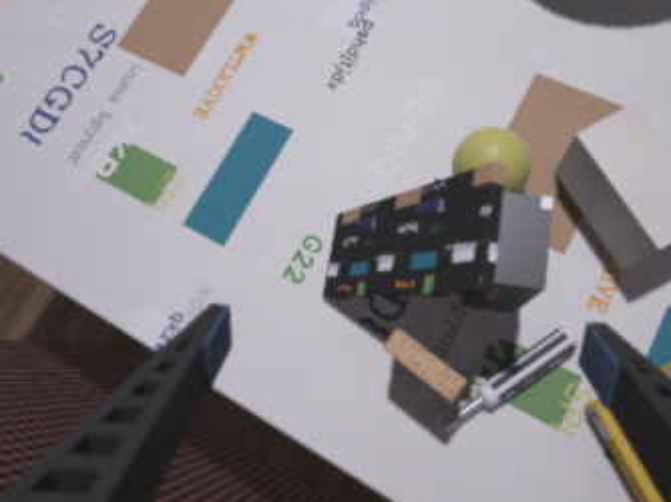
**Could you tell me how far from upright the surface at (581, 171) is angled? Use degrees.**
Approx. 0 deg.

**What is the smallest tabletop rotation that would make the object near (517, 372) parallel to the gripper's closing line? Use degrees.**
Approx. 37 deg.

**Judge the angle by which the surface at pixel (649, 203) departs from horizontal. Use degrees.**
Approx. 0 deg.

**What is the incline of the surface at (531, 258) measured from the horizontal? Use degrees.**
Approx. 0 deg.

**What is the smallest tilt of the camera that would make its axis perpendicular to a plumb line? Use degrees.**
Approx. 73 deg.

